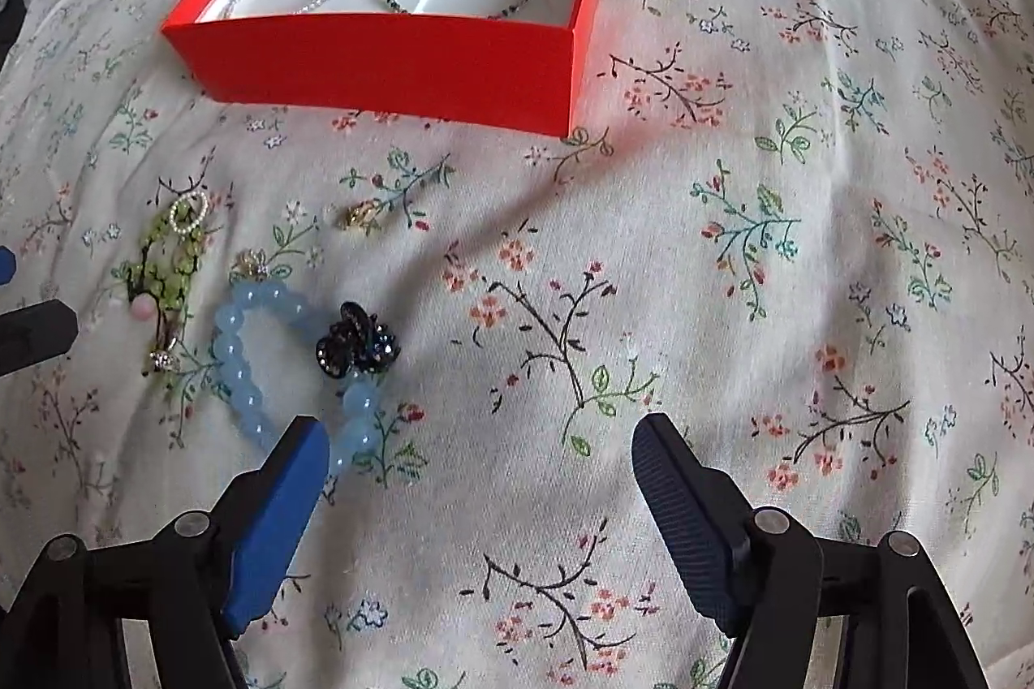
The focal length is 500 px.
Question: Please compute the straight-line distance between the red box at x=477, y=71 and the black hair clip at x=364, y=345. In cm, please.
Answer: 9.9 centimetres

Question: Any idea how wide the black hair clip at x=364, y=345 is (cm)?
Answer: 2.3 centimetres

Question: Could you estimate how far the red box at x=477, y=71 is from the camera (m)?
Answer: 0.160 metres

